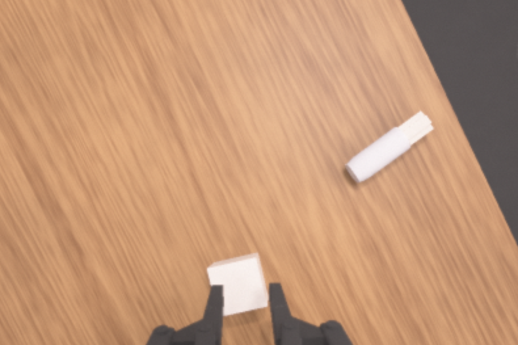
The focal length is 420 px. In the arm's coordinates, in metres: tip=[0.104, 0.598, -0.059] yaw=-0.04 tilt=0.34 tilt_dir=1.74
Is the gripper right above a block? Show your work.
Block: at (240, 282)
Spot straight below the gripper: (250, 280)
Gap right in the picture: about -0.006 m
Gap up in the picture: about 0.000 m
Picture right, in the arm's axes = (cos(yaw), sin(yaw)) = (cos(-0.04), sin(-0.04)) = (0.999, -0.040)
Picture up, in the arm's axes = (-sin(yaw), cos(yaw)) = (0.040, 0.999)
Move = gap right * picture right + gap up * picture up = -0.006 * (0.999, -0.040) + 0.000 * (0.040, 0.999) = (-0.006, 0.000) m
New position = tip + move = (0.104, 0.598) + (-0.006, 0.000) = (0.098, 0.598) m
Length of the move = sqrt((-0.006)^2 + 0.000^2) = 0.006 m
Lined up (within 0.02 m)? 0.006 < 0.02, so yes
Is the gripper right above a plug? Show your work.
Plug: at (388, 147)
Spot straight below the gripper: (250, 280)
Gap right in the picture: about 0.073 m
Gap up in the picture: about 0.068 m
Picture right, in the arm's axes = (cos(yaw), sin(yaw)) = (cos(-0.04), sin(-0.04)) = (0.999, -0.040)
Picture up, in the arm's axes = (-sin(yaw), cos(yaw)) = (0.040, 0.999)
Move = gap right * picture right + gap up * picture up = 0.073 * (0.999, -0.040) + 0.068 * (0.040, 0.999) = (0.076, 0.065) m
New position = tip + move = (0.104, 0.598) + (0.076, 0.065) = (0.180, 0.663) m
Length of the move = sqrt(0.076^2 + 0.065^2) = 0.100 m
Lined up (within 0.02 m)? 0.100 >= 0.02, so no
